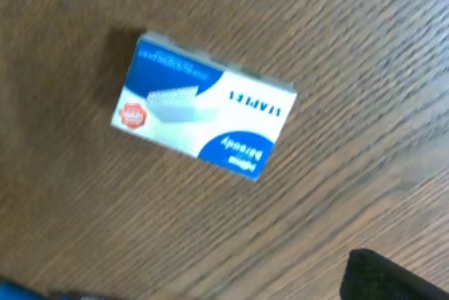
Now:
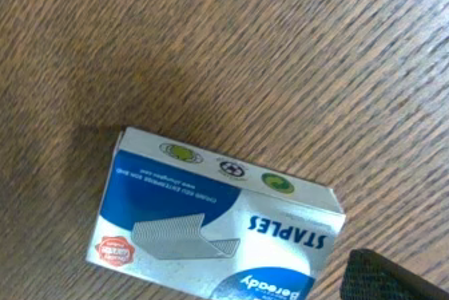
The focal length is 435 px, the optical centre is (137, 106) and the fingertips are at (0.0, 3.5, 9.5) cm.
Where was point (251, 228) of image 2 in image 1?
[230, 99]
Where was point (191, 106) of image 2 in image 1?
[194, 17]
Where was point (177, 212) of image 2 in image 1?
[179, 85]
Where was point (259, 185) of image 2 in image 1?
[238, 71]
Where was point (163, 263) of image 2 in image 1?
[166, 125]
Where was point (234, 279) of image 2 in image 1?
[216, 140]
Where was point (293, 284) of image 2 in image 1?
[257, 146]
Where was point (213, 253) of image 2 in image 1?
[202, 117]
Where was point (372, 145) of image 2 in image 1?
[321, 51]
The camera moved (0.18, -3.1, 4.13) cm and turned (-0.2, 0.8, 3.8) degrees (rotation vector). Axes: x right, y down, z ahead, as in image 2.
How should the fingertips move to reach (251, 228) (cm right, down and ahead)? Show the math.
Match in image 1: (230, 99)
Lens distortion: small
With the camera's turn undone = (230, 99) rotated by (0.2, -0.8, -3.8) degrees = (223, 92)
Disparity in y = 92 − 228 = -136 px
Pixels from centre = 92 − 106 = -14 px
Depth = (focal length × move down − pixels from centre × move ahead) / disparity = (435 × (-3.1) − (-14) × 4.13) / (-136) = (-1348.5 − (-57.82)) / (-136) = -1290.68 / (-136) = 9.5 cm
Right of the camera = (x − centre x) × depth / focal length = (251 − 137) × 9.5 / 435 = 2.5 cm
Down from the camera = (y − centre y) × depth / focal length = (228 − 106) × 9.5 / 435 = 2.7 cm
Offset = (right, down, depth) − fingertips = (2.5, 2.7, 9.5) − (0.0, 3.5, 9.5) = (2.5, -0.8, 0.0) cm
Would closing now pinch that exact spot? maybe
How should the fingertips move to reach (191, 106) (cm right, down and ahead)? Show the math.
Match in image 1: (194, 17)
Lens distortion: small
With the camera's turn undone = (194, 17) rotated by (0.2, -0.8, -3.8) degrees = (182, 12)
Disparity in y = 12 − 106 = -94 px
Pixels from centre = 12 − 106 = -94 px
Depth = (focal length × move down − pixels from centre × move ahead) / disparity = (435 × (-3.1) − (-94) × 4.13) / (-94) = (-1348.5 − (-388.22)) / (-94) = -960.28 / (-94) = 10.2 cm
Right of the camera = (x − centre x) × depth / focal length = (191 − 137) × 10.2 / 435 = 1.3 cm
Down from the camera = (y − centre y) × depth / focal length = (106 − 106) × 10.2 / 435 = 0.0 cm
Offset = (right, down, depth) − fingertips = (1.3, 0.0, 10.2) − (0.0, 3.5, 9.5) = (1.3, -3.5, 0.7) cm
Would closing now pinch that exact spot? no
